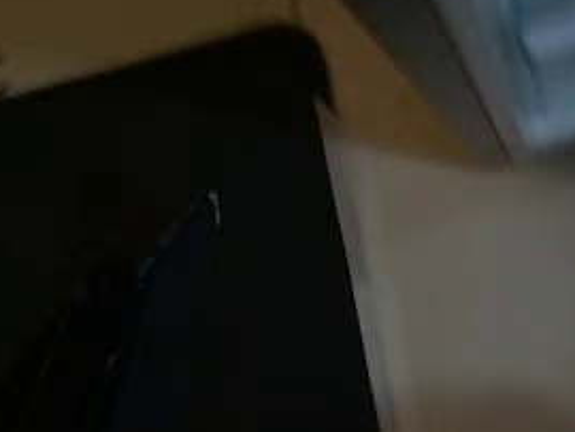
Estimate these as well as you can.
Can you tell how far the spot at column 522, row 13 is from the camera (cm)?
It's 35.4 centimeters away.

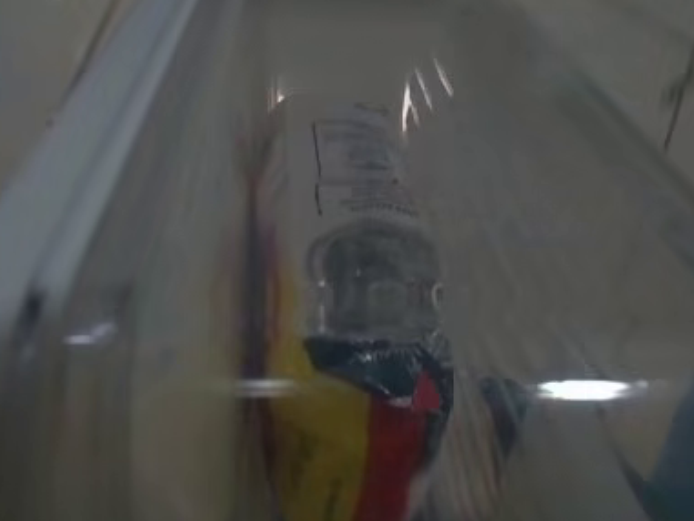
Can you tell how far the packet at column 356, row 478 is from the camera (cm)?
It's 18.6 centimeters away.

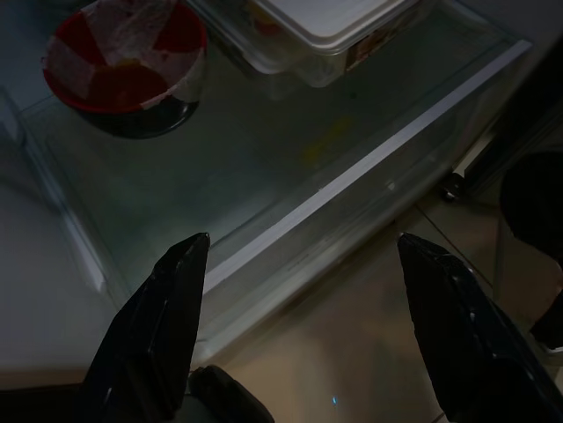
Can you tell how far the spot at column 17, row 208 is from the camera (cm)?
It's 24.0 centimeters away.

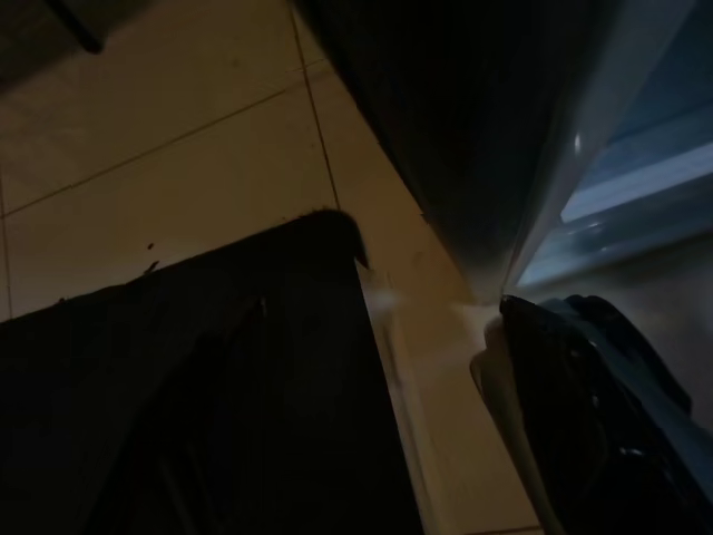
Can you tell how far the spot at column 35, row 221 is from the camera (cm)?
It's 75.6 centimeters away.

